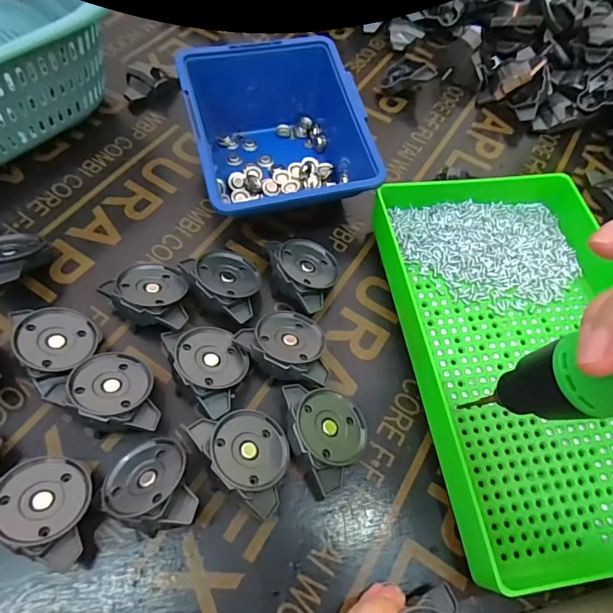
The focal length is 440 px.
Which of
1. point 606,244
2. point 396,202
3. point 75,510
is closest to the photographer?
point 606,244

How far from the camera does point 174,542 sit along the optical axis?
0.735ft

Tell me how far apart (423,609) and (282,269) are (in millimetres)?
194

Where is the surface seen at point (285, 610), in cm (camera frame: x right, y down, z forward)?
(-1.0, 14.8, 21.4)

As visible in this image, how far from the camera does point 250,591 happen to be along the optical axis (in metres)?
0.217

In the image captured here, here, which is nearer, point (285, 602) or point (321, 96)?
point (285, 602)

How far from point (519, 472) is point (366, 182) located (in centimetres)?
20.2

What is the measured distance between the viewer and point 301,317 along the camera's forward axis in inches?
11.05

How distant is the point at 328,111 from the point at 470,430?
0.284 m

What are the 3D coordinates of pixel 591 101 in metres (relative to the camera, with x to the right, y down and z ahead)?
(0.258, -0.185, 0.397)

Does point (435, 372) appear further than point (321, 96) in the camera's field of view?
No

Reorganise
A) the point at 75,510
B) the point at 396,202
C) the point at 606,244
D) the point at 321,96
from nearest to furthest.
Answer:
the point at 606,244, the point at 75,510, the point at 396,202, the point at 321,96

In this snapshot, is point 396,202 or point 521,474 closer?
point 521,474

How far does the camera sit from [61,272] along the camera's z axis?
29.8 cm

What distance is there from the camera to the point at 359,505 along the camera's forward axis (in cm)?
23.9

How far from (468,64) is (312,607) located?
451mm

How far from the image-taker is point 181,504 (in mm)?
211

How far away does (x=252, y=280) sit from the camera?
28.9 centimetres

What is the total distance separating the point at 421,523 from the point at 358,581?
45 millimetres

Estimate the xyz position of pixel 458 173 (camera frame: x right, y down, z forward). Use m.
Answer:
(0.126, -0.110, 0.363)

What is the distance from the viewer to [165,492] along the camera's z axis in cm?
21.2

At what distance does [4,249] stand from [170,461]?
17.9cm

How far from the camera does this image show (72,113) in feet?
1.111
